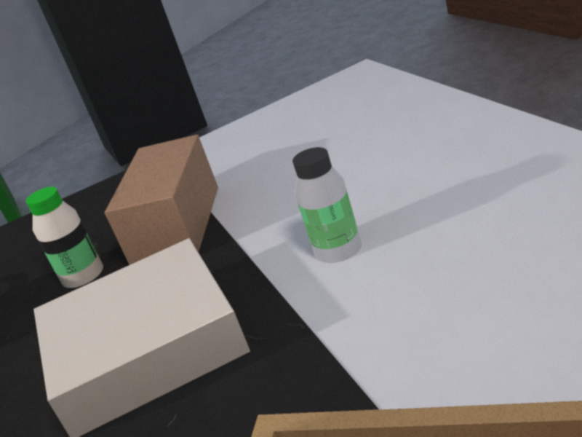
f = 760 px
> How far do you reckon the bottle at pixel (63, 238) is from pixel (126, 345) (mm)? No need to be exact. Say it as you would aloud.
one hundred ninety-two millimetres
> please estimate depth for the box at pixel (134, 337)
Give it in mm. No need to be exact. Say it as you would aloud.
five hundred sixty-one millimetres
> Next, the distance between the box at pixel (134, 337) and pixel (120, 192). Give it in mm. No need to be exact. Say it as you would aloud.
two hundred five millimetres
